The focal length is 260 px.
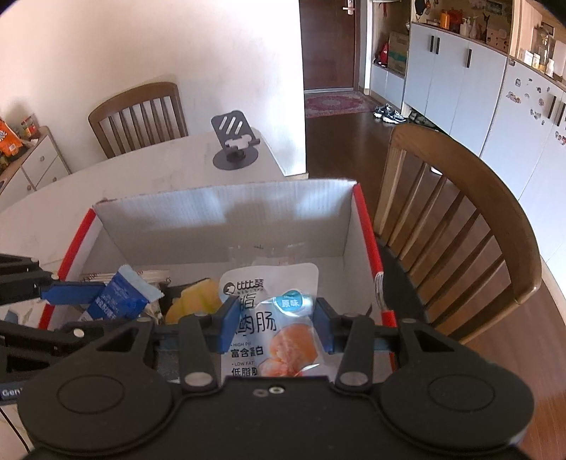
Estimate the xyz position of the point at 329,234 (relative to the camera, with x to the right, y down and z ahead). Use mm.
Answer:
(47, -8, 252)

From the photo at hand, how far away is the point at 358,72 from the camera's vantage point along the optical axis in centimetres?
216.1

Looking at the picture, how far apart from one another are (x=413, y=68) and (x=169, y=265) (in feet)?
6.889

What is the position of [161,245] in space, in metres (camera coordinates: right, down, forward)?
(-0.125, 0.003, 0.261)

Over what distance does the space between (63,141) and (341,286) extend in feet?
4.348

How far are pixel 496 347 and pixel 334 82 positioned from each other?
256.3 centimetres

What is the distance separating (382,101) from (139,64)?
2.102 metres

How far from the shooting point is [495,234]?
12.52 inches

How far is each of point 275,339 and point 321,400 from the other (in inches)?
2.94

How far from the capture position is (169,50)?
74.6 cm

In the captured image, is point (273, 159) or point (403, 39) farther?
point (403, 39)

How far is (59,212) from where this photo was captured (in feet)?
1.264

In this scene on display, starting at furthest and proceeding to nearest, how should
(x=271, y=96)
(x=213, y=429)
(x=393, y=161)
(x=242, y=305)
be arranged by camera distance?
(x=271, y=96) > (x=393, y=161) > (x=242, y=305) > (x=213, y=429)

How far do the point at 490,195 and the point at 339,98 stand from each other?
230.3 cm

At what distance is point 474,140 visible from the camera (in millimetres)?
1169

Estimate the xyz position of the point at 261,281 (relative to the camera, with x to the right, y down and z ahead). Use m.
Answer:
(-0.010, 0.021, 0.145)

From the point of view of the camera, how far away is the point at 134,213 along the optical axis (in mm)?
226

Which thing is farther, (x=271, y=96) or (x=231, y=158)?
(x=271, y=96)

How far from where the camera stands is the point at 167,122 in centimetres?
94.8

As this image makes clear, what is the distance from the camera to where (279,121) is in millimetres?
1117

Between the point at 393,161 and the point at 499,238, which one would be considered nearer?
the point at 499,238

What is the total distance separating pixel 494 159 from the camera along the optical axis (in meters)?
1.072

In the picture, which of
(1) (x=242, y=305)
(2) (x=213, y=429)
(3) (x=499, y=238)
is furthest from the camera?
(3) (x=499, y=238)
